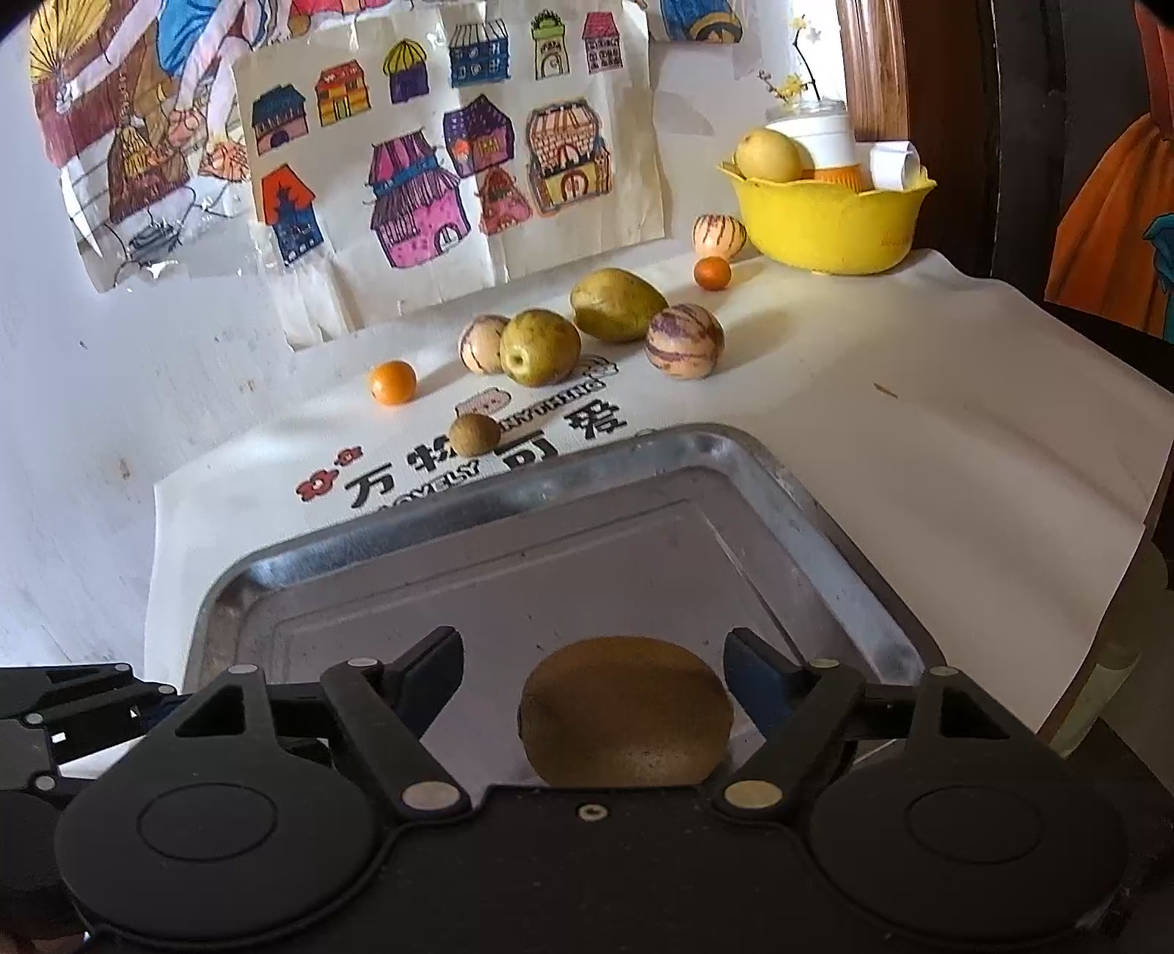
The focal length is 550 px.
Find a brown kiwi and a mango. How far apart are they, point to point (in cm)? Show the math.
Brown kiwi: pixel (626, 712), depth ≈ 11.4 cm
Mango: pixel (617, 304), depth ≈ 37.0 cm
Difference in the image plane ≈ 18.8 cm
Depth difference = 37.0 − 11.4 = 25.6 cm
Straight-line distance = √(difference in the image plane² + depth difference²) = √(18.8² + 25.6²) = 31.8 cm
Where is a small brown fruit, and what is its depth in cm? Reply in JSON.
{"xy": [474, 434], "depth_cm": 31.2}
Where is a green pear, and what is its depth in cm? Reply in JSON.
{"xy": [540, 346], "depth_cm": 33.4}
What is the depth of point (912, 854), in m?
0.041
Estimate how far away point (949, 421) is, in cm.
27.9
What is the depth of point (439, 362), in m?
0.428
